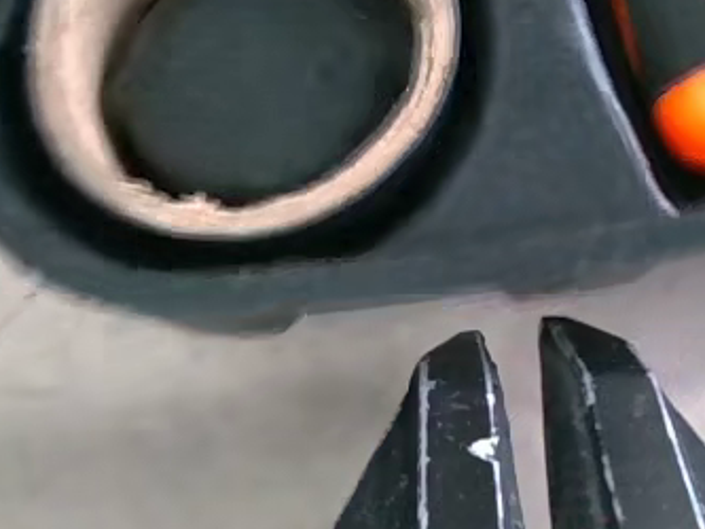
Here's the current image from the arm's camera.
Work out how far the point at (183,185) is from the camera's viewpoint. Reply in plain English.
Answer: In this image, the depth of the point at (183,185) is roughly 10.6 centimetres.
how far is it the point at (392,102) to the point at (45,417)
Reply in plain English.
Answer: The point at (45,417) lies at a distance from the point at (392,102) of about 6.1 centimetres.
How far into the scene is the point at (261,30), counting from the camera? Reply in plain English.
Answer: Measured from the camera, the point at (261,30) is 11.1 centimetres away.
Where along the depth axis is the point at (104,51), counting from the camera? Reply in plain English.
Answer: Seen from the camera, the point at (104,51) lies at a depth of 11.0 centimetres.
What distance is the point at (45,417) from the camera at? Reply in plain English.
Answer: The point at (45,417) lies at roughly 11.3 centimetres from the camera.
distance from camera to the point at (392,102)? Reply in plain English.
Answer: The point at (392,102) lies at roughly 10.5 centimetres from the camera.
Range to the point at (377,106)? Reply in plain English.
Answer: Relative to the camera, the point at (377,106) sits at a depth of 10.6 centimetres.
